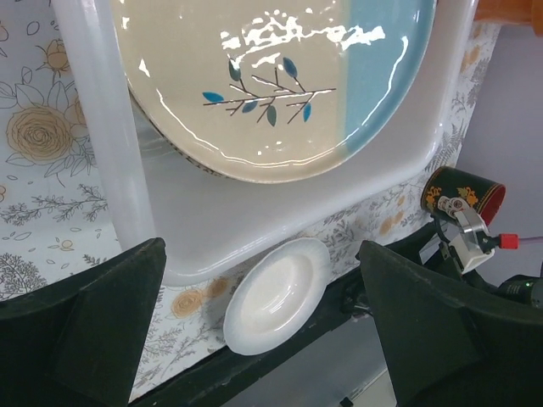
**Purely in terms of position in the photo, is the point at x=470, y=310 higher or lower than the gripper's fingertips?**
lower

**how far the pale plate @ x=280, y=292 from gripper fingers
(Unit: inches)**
~14.3 inches

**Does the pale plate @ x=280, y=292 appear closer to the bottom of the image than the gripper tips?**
yes

